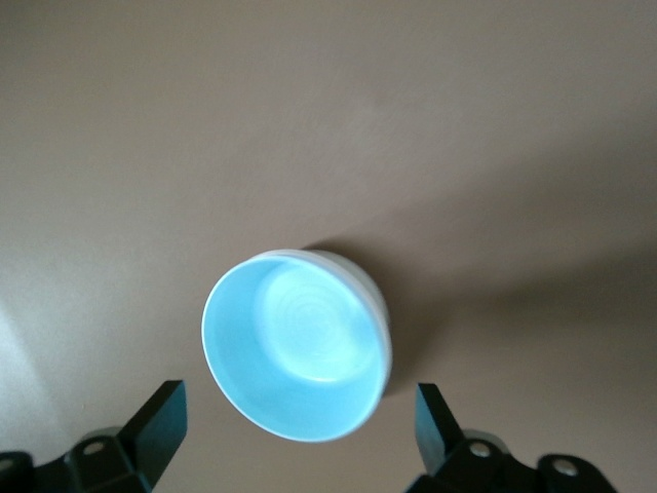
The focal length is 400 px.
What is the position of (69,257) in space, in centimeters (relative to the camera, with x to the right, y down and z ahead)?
(-25.1, 0.9, 37.7)

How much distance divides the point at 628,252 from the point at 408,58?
165mm

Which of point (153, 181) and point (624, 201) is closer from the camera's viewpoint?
point (624, 201)

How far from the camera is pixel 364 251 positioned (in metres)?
0.27

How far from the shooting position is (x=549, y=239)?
227 mm

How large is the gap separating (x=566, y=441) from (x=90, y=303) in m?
0.41

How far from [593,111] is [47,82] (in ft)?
1.35

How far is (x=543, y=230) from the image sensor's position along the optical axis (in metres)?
0.23

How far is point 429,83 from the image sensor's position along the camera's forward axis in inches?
9.14

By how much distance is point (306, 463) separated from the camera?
12.86 inches

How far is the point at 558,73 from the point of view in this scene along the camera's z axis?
0.684 feet

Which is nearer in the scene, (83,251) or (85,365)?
(83,251)

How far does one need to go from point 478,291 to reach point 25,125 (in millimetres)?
414

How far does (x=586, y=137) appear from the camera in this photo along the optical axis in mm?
210

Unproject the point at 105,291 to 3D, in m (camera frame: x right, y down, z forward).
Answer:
(-0.211, 0.040, 0.369)

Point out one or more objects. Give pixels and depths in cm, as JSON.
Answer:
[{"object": "blue bowl", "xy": [298, 348], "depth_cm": 28.3}]

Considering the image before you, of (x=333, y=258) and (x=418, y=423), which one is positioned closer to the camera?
(x=418, y=423)

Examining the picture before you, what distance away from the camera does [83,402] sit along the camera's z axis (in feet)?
1.37
